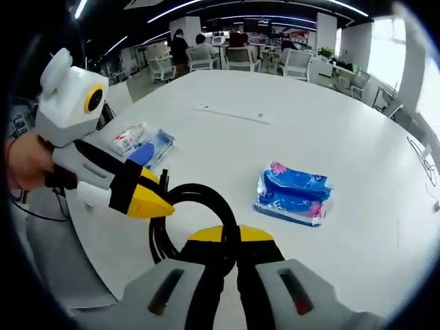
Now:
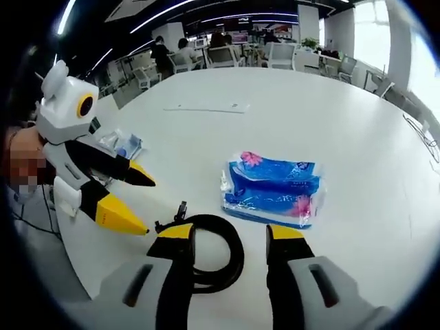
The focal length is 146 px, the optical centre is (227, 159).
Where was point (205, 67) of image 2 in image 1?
[220, 64]
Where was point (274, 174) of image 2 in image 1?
[296, 183]
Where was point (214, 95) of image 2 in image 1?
[239, 100]
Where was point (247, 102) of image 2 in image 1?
[270, 112]
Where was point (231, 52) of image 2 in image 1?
[248, 53]
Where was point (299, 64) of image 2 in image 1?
[313, 72]
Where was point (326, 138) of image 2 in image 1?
[337, 155]
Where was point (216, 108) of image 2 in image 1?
[243, 115]
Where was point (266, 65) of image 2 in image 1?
[281, 70]
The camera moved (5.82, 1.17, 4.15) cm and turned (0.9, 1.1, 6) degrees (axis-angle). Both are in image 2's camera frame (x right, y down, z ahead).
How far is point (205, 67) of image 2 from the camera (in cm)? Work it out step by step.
Match in image 1: (220, 64)
Lens distortion: too large to triangulate
Estimated depth ≈ 269.7 cm
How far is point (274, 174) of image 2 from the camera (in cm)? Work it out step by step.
Match in image 1: (296, 183)
Lens distortion: too large to triangulate
Estimated depth ≈ 21.8 cm
